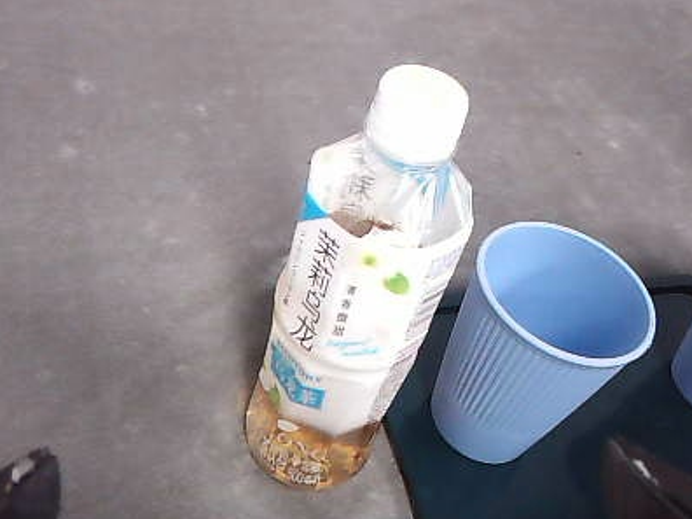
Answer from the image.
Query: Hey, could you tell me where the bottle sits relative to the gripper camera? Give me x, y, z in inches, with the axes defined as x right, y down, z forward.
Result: (0.7, -0.6, 10.3)
